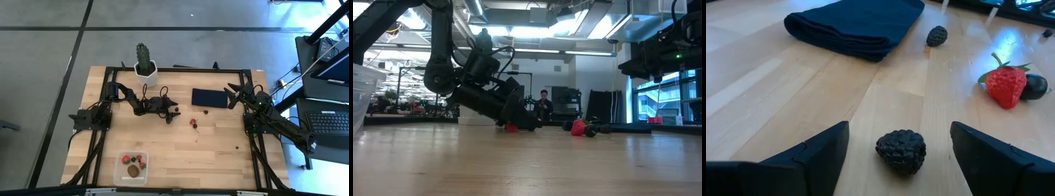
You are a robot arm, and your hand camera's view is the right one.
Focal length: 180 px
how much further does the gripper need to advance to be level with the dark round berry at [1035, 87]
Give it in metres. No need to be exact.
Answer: About 0.06 metres along the axis.
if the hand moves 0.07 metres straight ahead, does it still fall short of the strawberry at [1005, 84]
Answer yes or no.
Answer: no
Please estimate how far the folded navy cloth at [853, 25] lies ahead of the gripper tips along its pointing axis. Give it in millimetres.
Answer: 108 millimetres ahead.
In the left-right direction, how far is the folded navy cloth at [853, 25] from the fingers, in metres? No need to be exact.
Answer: Roughly 0.04 metres to the left for the folded navy cloth at [853, 25].
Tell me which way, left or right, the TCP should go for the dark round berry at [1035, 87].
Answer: Right, no doubt.
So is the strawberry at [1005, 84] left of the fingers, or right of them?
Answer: My answer: right.
